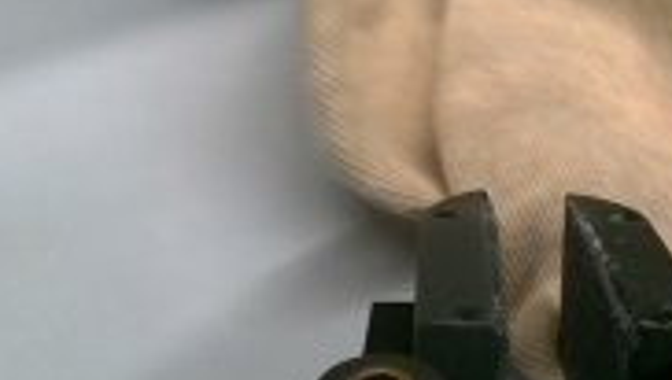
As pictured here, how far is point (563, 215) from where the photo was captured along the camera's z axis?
0.100 metres

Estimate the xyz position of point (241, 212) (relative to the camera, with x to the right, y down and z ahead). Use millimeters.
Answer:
(-13, 3, 117)

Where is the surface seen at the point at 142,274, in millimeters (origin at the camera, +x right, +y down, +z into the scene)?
(-25, 11, 109)

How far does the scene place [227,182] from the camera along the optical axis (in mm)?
120

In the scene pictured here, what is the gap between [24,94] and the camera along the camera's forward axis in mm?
124

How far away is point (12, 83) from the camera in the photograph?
0.408 ft

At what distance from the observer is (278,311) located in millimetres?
109

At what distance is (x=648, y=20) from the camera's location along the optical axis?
134mm

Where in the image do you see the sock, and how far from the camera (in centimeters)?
[662,46], 13.3 centimeters

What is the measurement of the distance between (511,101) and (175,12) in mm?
60

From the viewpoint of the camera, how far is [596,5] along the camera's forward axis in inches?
5.34

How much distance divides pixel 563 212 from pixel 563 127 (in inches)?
0.51

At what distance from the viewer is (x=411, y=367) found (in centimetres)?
7.0

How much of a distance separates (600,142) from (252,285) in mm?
51

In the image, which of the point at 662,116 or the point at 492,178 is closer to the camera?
the point at 492,178

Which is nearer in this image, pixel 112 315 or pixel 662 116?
pixel 112 315

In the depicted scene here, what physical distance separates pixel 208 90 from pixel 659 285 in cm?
8.0
